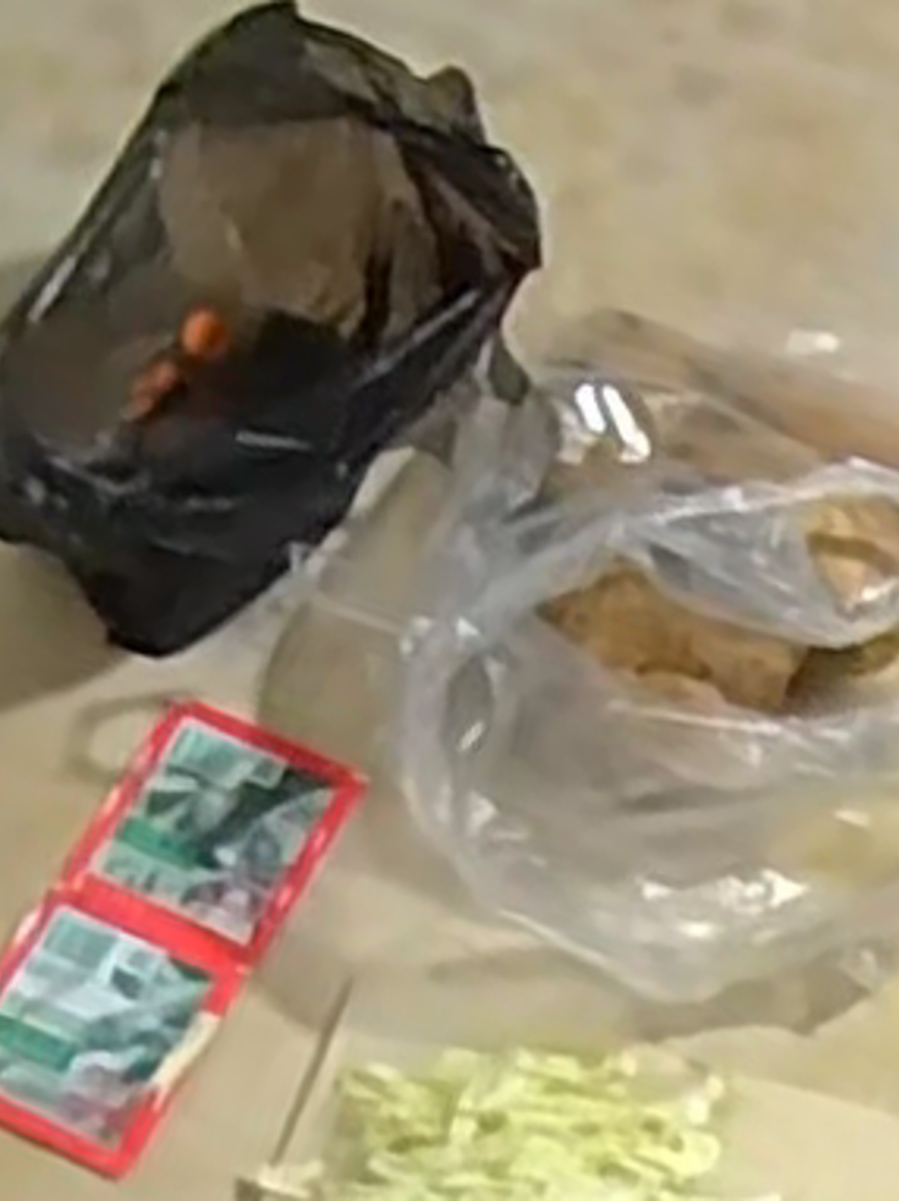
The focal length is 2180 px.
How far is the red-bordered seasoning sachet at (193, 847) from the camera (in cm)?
76.6
